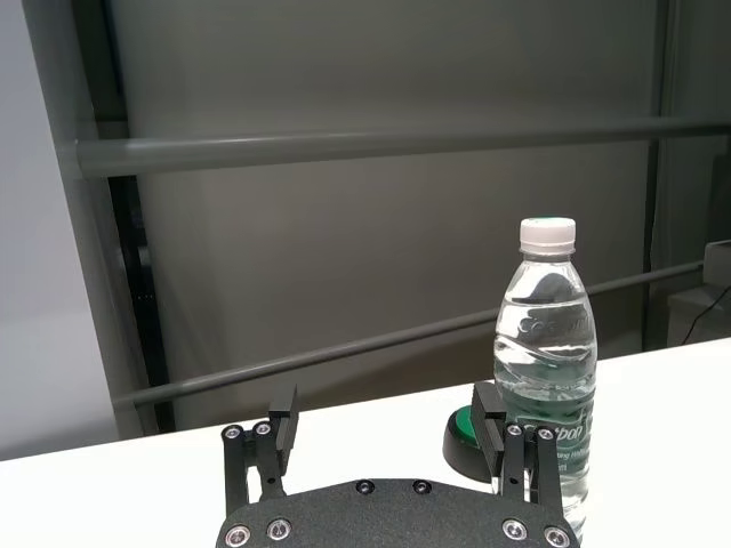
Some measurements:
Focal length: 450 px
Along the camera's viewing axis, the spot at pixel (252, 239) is 850 mm out.
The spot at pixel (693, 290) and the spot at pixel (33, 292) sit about 1265 mm from each other.
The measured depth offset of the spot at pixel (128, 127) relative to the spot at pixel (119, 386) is 216 mm.
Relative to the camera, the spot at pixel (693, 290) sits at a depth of 1048 mm.
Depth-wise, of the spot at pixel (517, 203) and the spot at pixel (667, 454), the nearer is the spot at pixel (667, 454).
